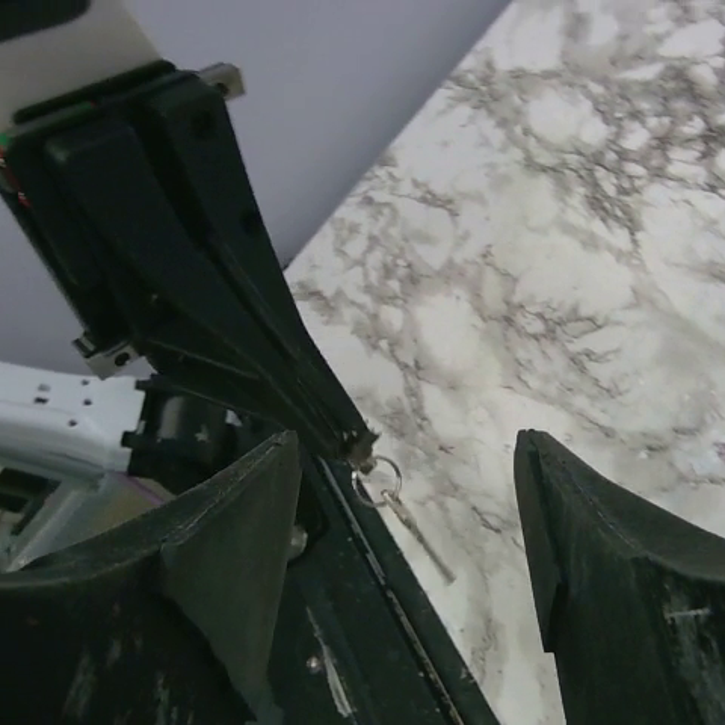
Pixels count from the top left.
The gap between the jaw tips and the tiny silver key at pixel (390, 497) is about 330 millimeters.
